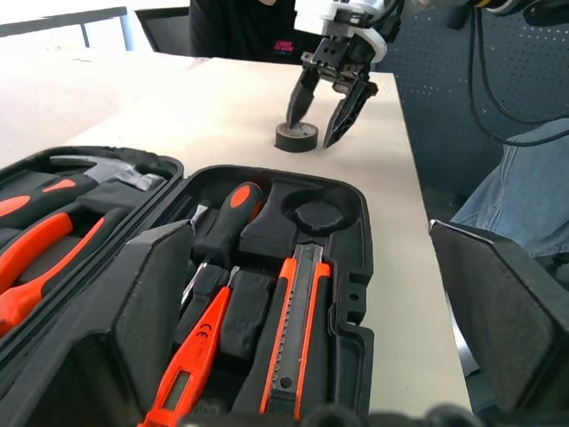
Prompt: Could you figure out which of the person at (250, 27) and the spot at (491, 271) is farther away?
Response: The farther one is the person at (250, 27).

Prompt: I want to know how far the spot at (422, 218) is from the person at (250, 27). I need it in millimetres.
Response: About 789 mm.

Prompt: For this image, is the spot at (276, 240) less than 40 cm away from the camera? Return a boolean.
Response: true

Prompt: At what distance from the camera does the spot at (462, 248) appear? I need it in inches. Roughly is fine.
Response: 3 in, roughly.

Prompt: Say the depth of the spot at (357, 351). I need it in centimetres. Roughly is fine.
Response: 16 cm.

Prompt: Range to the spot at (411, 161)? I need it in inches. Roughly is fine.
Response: The spot at (411, 161) sits about 15 in away.

